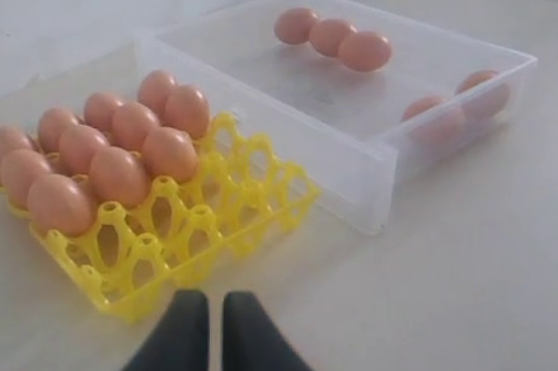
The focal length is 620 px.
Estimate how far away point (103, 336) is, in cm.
33.6
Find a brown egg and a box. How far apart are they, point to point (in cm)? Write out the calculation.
Brown egg: pixel (292, 26), depth ~ 65.0 cm
Box: pixel (276, 76), depth ~ 60.6 cm
Difference across the image ~ 6.4 cm
Depth difference = 65.0 - 60.6 = 4.4 cm
Straight-line distance = sqrt(difference across the image**2 + depth difference**2) = sqrt(6.4**2 + 4.4**2) = 7.8 cm
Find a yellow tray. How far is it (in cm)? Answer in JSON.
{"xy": [244, 191], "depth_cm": 39.6}
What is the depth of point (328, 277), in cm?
36.5
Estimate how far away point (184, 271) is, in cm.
34.7
